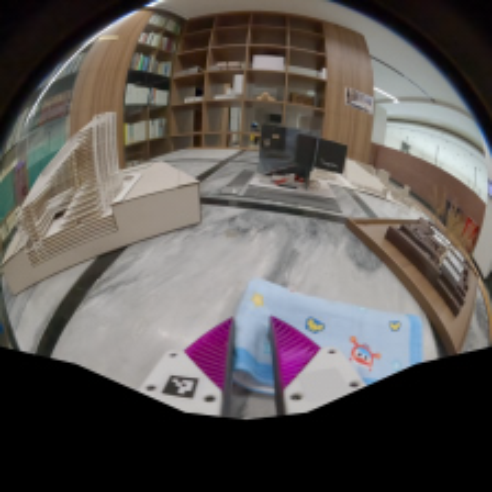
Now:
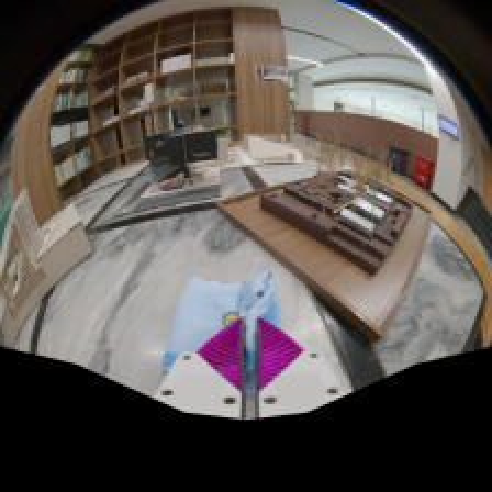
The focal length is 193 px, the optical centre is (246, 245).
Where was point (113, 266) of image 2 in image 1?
[239, 251]
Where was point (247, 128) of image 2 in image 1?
hidden
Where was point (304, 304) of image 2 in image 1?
[426, 329]
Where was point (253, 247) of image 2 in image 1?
[389, 272]
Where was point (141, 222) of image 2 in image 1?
[262, 211]
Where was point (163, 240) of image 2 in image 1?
[302, 239]
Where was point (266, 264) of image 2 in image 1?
[402, 292]
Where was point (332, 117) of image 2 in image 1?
[400, 157]
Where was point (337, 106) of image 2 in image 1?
[404, 146]
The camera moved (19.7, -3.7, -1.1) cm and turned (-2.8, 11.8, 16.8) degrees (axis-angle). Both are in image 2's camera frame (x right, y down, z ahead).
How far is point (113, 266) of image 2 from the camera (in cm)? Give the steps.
In image 1: (239, 251)
Lens distortion: too large to triangulate
Depth ≈ 32.1 cm
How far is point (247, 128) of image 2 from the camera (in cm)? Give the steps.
In image 1: hidden, so can't triangulate
Depth ≈ 216.2 cm
